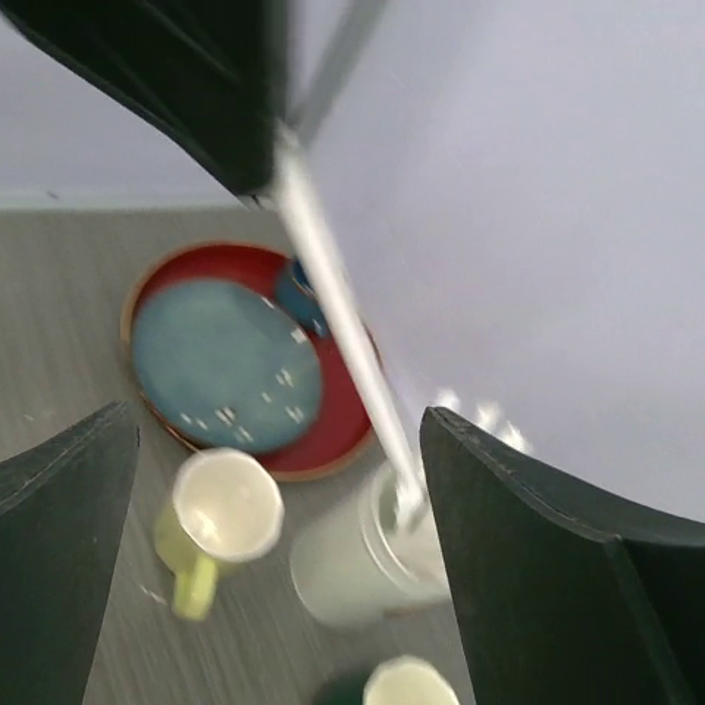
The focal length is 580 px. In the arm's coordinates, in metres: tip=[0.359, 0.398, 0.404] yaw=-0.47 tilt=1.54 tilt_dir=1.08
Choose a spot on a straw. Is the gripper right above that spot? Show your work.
Straw: pixel (295, 197)
Going straight down, the gripper lands at: (68, 661)
Gap right in the picture ≈ -0.005 m (measured in the arm's xy plane; from this camera angle, the point appears right of the landing spot)
Gap up in the picture ≈ 0.061 m
Picture right, in the arm's axes = (cos(yaw), sin(yaw)) = (cos(-0.47), sin(-0.47)) = (0.892, -0.453)
Picture up, in the arm's axes = (-sin(yaw), cos(yaw)) = (0.453, 0.892)
Move = gap right × picture right + gap up × picture up = -0.005 × (0.892, -0.453) + 0.061 × (0.453, 0.892) = (0.023, 0.057) m
New position = tip + move = (0.359, 0.398) + (0.023, 0.057) = (0.382, 0.455) m
Length of the move = √(0.023² + 0.057²) = 0.061 m
Lined up (within 0.02 m)? 0.061 ≥ 0.02, so no
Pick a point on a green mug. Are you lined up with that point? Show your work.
Green mug: pixel (407, 679)
Going straight down, the gripper lands at: (68, 661)
Gap right in the picture ≈ 0.225 m
Gap up in the picture ≈ -0.011 m
Picture right, in the arm's axes = (cos(yaw), sin(yaw)) = (cos(-0.47), sin(-0.47)) = (0.892, -0.453)
Picture up, in the arm's axes = (-sin(yaw), cos(yaw)) = (0.453, 0.892)
Move = gap right × picture right + gap up × picture up = 0.225 × (0.892, -0.453) + (-0.011) × (0.453, 0.892) = (0.196, -0.112) m
New position = tip + move = (0.359, 0.398) + (0.196, -0.112) = (0.555, 0.286) m
Length of the move = √(0.196² + (-0.112)²) = 0.226 m
Lined up (within 0.02 m)? 0.226 ≥ 0.02, so no
